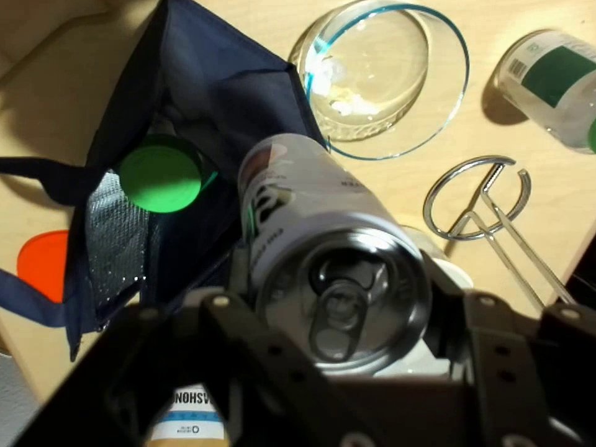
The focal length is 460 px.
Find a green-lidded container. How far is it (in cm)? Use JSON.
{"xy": [161, 177], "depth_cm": 32.4}
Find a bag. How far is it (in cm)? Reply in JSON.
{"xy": [213, 69], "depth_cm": 39.7}
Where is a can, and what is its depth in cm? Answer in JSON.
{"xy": [303, 186], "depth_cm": 17.2}
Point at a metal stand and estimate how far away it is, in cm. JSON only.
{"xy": [477, 198], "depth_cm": 60.8}
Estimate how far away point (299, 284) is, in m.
0.145
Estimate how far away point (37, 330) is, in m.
0.724
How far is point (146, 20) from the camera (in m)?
0.443
